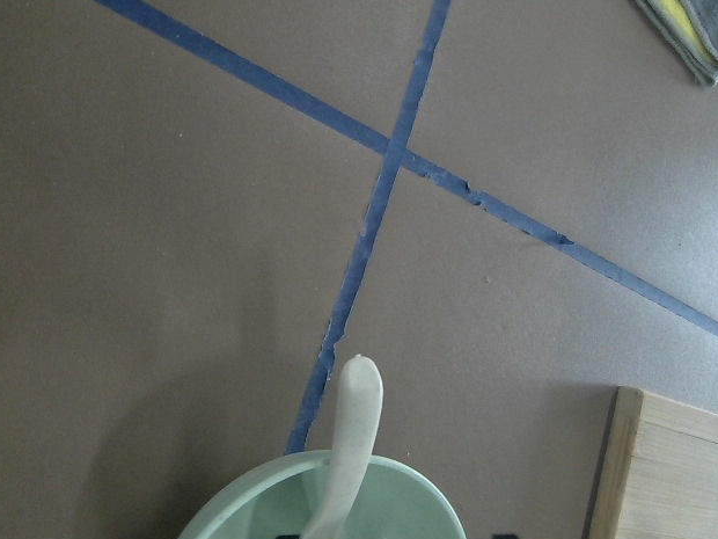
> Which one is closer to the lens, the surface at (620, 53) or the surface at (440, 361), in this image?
surface at (440, 361)
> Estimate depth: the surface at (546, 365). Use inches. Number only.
12.9
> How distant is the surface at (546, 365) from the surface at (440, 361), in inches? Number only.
3.1
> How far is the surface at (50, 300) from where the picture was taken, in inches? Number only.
8.2
